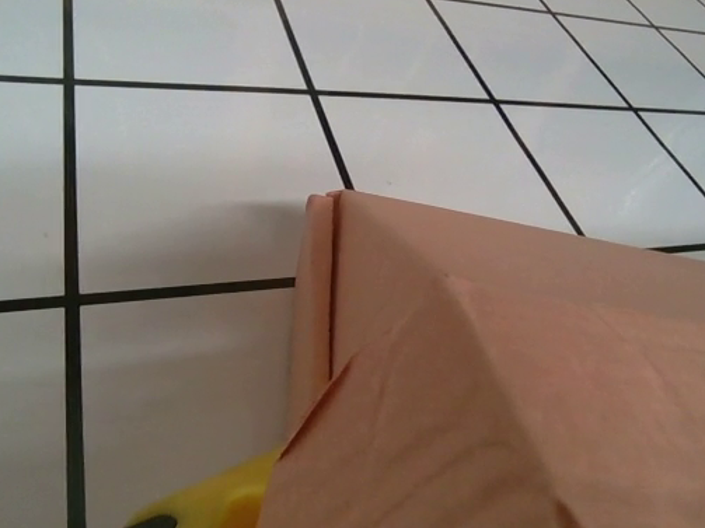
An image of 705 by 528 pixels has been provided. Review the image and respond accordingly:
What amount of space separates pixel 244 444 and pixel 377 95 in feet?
0.57

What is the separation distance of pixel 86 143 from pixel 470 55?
0.21 m

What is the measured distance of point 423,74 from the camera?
0.28 meters

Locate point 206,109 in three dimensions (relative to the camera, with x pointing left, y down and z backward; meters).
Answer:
(0.059, -0.062, -0.221)

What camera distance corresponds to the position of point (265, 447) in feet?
0.49

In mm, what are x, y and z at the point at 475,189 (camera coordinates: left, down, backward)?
(-53, -32, -239)

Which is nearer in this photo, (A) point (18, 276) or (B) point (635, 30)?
(A) point (18, 276)

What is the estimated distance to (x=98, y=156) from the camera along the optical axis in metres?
0.19

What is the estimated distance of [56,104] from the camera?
199 mm

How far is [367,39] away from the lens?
288 mm

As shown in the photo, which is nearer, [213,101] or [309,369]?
[309,369]

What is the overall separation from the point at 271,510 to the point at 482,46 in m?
0.31

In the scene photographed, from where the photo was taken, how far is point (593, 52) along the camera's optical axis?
0.36m

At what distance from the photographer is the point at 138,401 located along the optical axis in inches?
5.71

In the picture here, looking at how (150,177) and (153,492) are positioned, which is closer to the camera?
(153,492)

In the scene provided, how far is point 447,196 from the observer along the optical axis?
231mm

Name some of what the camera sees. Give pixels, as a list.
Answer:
- box [520,408]

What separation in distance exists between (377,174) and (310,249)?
64mm
